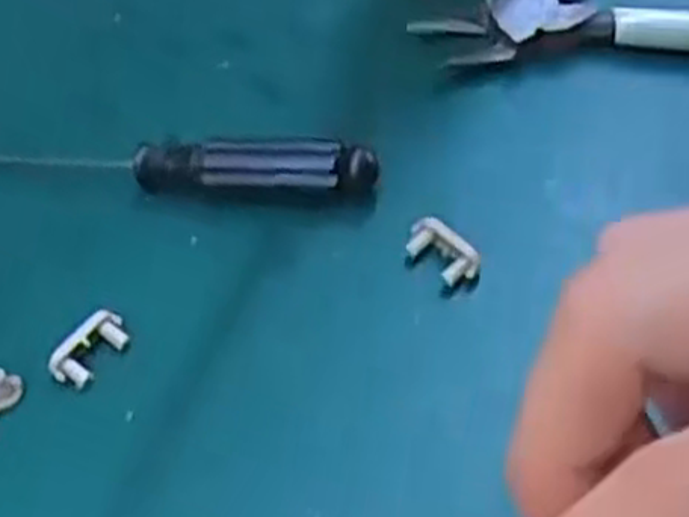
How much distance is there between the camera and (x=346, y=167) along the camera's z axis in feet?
0.894

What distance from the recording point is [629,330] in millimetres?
156

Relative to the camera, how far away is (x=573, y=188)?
278mm

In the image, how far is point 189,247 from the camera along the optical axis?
277mm

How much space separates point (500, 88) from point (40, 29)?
0.135m

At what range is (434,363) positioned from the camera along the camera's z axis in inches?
9.88

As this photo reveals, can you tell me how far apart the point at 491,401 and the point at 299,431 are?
0.139ft

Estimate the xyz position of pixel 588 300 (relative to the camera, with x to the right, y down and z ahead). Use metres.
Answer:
(0.035, 0.006, 0.159)

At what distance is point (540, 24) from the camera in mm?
295

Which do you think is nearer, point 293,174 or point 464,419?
point 464,419

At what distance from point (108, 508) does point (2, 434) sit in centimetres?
3.1

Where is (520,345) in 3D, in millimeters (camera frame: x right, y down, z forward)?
(39, 19, 250)

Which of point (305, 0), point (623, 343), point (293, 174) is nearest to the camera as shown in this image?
point (623, 343)

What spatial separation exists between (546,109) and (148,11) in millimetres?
120

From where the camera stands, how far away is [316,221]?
0.277 m

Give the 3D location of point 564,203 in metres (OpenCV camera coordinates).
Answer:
(0.054, -0.014, 0.274)

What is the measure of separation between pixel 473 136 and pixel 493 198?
22 millimetres

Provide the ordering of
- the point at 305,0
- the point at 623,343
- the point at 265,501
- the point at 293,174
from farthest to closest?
the point at 305,0 > the point at 293,174 > the point at 265,501 > the point at 623,343

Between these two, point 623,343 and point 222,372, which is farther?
point 222,372

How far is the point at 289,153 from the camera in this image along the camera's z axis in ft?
0.903

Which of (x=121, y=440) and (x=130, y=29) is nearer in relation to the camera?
(x=121, y=440)

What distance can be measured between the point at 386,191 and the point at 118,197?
0.068 meters

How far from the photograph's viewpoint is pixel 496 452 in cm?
23.3
